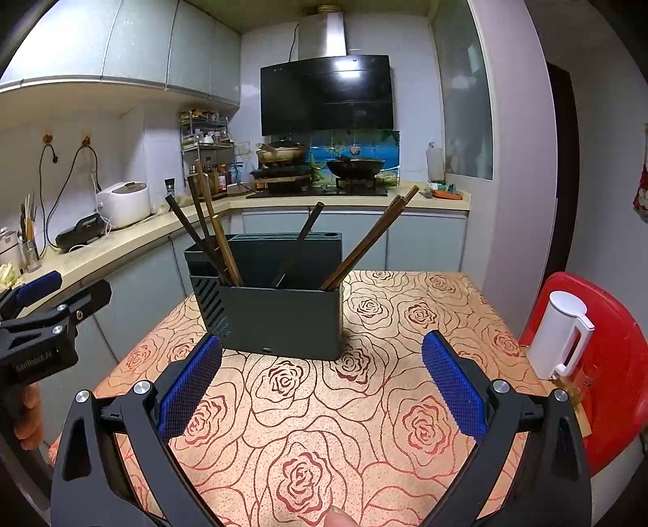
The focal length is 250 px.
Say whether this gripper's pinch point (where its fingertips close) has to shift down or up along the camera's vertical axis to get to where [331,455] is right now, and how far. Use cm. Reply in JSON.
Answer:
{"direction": "down", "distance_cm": 15.4}

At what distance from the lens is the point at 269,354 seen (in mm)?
346

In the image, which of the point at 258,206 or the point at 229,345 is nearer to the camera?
the point at 229,345

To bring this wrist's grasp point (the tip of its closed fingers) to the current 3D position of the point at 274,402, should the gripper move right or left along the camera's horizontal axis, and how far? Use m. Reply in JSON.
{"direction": "left", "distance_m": 0.059}

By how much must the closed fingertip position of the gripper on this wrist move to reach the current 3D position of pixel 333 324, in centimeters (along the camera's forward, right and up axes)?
(17.8, 1.3, -3.6)

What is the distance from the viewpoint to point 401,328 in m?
0.388

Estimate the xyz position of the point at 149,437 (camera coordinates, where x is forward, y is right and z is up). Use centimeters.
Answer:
(4.3, -4.7, -4.7)

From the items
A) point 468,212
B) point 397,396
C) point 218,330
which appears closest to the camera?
point 397,396

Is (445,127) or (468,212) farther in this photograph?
(445,127)

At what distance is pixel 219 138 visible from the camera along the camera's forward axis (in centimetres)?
142.0

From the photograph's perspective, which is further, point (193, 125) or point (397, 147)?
point (397, 147)

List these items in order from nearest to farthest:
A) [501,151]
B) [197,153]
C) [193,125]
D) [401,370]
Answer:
[401,370] → [501,151] → [193,125] → [197,153]

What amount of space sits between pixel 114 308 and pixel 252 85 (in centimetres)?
168.1

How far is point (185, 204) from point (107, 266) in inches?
30.87

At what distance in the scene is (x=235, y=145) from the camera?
161.7 cm

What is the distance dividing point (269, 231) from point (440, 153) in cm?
112.6

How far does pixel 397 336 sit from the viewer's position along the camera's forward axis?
1.225 feet

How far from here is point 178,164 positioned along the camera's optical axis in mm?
1247

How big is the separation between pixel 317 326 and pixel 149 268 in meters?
0.749

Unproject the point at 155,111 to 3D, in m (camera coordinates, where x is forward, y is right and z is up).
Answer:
(0.959, -0.929, 0.863)

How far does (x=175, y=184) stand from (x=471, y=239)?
1602 mm

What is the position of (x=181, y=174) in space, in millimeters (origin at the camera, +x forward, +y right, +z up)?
(1290, -865, 565)

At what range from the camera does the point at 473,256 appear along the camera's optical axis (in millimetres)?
944

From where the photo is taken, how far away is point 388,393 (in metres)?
0.271

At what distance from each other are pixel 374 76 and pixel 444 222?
99.1 cm

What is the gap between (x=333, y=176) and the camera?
159.9 centimetres

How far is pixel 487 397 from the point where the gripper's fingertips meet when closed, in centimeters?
8.7
